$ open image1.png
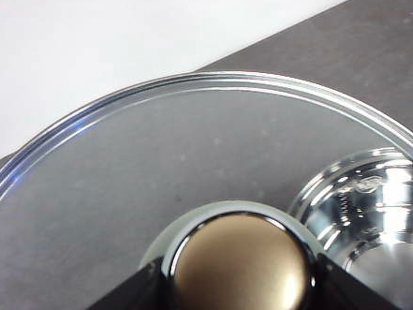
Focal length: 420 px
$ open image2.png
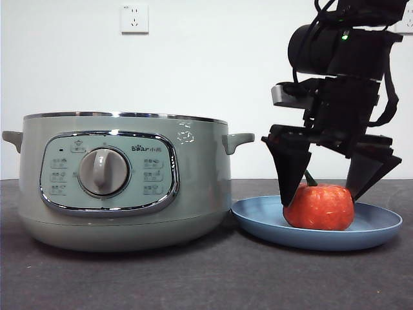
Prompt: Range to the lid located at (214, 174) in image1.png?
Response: 65.8 centimetres

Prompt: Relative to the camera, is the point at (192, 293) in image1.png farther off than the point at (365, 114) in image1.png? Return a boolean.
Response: false

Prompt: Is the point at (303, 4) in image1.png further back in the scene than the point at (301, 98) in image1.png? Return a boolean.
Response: true

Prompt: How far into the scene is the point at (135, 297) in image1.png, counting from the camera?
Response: 10.1 centimetres

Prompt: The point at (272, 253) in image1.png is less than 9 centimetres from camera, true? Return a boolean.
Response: false

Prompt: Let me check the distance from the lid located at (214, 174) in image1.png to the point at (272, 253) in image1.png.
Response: 54.7 centimetres

